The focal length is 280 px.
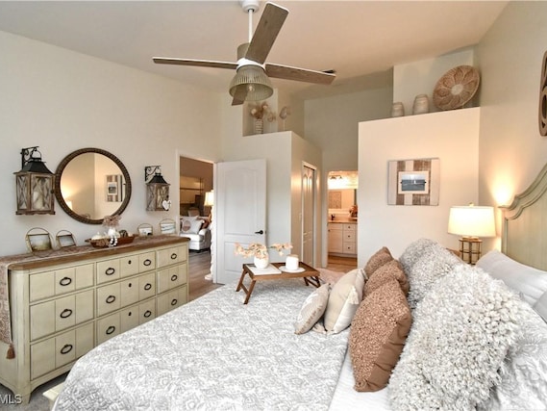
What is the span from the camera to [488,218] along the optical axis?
2.32 meters

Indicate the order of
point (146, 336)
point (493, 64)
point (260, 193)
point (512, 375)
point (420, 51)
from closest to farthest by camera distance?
point (512, 375), point (146, 336), point (493, 64), point (420, 51), point (260, 193)

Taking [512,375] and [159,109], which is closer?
[512,375]

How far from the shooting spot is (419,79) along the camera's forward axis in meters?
3.55

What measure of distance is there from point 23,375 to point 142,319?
3.05ft

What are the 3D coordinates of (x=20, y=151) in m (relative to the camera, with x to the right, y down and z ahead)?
(-2.10, -0.45, 2.24)

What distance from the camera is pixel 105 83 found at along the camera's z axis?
2.87m

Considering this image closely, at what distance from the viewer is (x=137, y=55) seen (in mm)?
2870

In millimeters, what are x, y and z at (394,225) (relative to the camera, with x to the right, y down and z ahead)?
(1461, 245, 3437)

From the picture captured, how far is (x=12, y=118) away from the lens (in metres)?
2.20

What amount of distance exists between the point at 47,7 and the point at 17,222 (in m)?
1.70

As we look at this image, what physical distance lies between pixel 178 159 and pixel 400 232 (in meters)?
2.97

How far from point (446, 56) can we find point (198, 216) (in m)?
6.82

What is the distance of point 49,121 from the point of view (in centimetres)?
242

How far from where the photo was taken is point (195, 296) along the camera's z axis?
387cm

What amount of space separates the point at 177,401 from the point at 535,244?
82.5 inches

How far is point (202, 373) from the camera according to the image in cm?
111

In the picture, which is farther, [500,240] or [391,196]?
[391,196]

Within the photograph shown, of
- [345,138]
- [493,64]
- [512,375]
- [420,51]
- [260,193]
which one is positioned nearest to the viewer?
[512,375]

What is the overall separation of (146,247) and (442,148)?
11.0 feet

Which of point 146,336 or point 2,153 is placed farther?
point 2,153

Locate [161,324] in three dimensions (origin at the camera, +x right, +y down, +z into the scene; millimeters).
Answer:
(-607, 647, 1491)

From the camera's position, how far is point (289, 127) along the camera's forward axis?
15.8 feet
